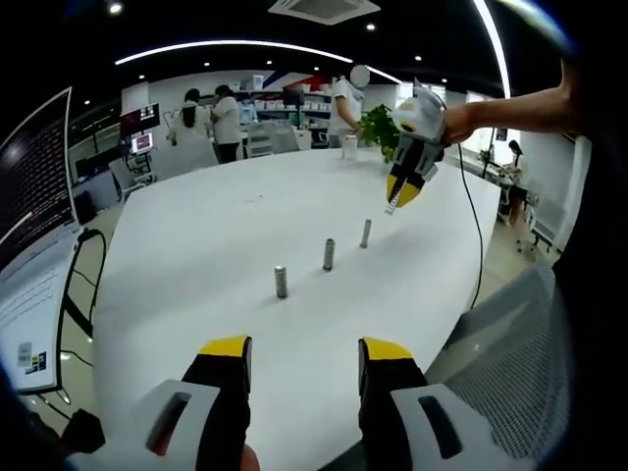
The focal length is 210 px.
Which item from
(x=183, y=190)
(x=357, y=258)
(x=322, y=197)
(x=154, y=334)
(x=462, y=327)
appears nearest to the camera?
(x=154, y=334)

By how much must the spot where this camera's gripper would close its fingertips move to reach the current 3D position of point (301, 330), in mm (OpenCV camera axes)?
(-12, 52, 138)

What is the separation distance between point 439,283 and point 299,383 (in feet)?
0.955

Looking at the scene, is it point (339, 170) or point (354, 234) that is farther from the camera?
point (339, 170)

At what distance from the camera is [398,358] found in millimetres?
81

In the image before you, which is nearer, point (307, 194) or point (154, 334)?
point (154, 334)

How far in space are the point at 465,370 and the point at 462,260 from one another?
25.9 cm

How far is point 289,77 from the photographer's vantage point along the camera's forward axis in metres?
4.468

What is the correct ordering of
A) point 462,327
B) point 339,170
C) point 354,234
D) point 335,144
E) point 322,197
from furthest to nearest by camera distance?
point 335,144 → point 339,170 → point 322,197 → point 354,234 → point 462,327

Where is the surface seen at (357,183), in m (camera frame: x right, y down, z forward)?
(0.183, -0.228, 0.735)

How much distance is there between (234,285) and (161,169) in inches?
43.66

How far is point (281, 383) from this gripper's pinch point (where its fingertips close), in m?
0.127

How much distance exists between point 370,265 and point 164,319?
0.358m

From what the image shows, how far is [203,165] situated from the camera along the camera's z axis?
1.182 meters

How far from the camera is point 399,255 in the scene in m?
0.386

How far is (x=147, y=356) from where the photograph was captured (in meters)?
0.188

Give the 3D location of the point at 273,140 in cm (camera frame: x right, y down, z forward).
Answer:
(-48.8, -144.3, 258.8)

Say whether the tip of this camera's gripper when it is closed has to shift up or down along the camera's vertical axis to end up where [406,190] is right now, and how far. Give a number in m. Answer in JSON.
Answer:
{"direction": "up", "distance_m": 0.148}

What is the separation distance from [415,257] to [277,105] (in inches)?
225.94

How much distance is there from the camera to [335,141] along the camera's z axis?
1653mm

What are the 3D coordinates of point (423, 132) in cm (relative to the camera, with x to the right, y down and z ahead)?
(17.0, -16.6, 24.0)

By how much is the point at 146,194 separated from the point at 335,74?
6.567 meters

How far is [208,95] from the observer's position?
3.825 meters

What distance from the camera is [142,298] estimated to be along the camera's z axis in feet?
0.876

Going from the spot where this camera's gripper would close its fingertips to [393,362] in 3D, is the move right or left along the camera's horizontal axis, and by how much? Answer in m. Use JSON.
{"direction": "right", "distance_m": 0.036}

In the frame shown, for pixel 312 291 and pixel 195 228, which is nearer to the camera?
pixel 312 291

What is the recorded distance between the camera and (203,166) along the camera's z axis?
1181 millimetres
